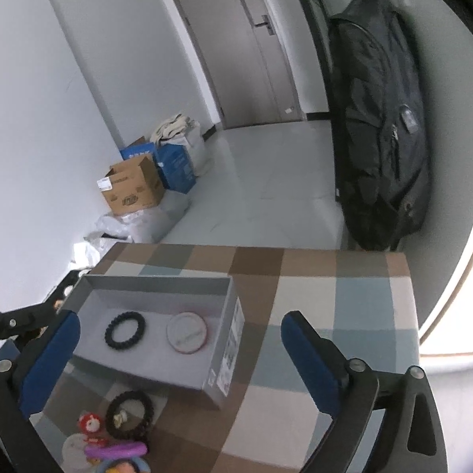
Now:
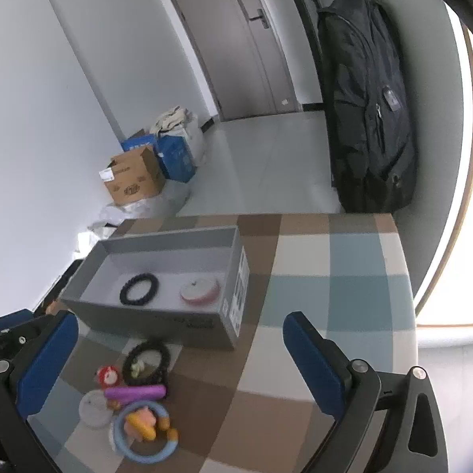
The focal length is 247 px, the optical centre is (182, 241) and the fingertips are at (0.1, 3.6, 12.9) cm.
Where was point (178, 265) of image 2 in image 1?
[167, 308]
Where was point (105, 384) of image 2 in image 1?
[87, 431]
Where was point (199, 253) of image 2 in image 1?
[189, 298]
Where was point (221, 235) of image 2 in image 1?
[214, 283]
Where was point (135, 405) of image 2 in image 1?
[117, 456]
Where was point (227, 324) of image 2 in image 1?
[213, 393]
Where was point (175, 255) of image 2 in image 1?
[164, 297]
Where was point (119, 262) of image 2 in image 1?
[105, 297]
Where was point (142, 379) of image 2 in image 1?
[124, 431]
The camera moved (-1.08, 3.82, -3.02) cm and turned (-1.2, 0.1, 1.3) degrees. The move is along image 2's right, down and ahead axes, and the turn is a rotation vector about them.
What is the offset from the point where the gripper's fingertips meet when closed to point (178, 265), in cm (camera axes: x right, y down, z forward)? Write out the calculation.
Same point in image 1: (167, 308)
Lens distortion: small
Corrected for the turn = (167, 308) rotated by (1.2, -0.1, -1.3) degrees = (168, 303)
Parallax in y = 303 - 265 = 38 px
Pixels from centre = 303 - 241 = 62 px
Depth = (focal length · move down - pixels from centre · move ahead) / parallax = (247 · 3.82 - 62 · (-3.02)) / 38 = (943.54 - (-187.24)) / 38 = 1130.78 / 38 = 29.8 cm
Right of the camera = (x - centre x) · depth / focal length = (178 - 182) · 29.8 / 247 = -0.5 cm
Down from the camera = (y - centre y) · depth / focal length = (265 - 241) · 29.8 / 247 = 2.9 cm
Offset = (right, down, depth) - fingertips = (-0.5, 2.9, 29.8) - (0.1, 3.6, 12.9) = (-0.6, -0.7, 16.9) cm
Would the fingertips close on that exact spot? no
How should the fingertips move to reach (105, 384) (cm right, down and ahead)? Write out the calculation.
Same point in image 1: (87, 431)
Lens distortion: too large to triangulate
Estimated depth ≈ 20.0 cm
Right of the camera ≈ -7.3 cm
Down from the camera ≈ 13.7 cm
Offset = (right, down, depth) - fingertips = (-7.3, 13.7, 20.0) - (0.1, 3.6, 12.9) = (-7.4, 10.1, 7.1) cm
Would the fingertips close on that exact spot? no
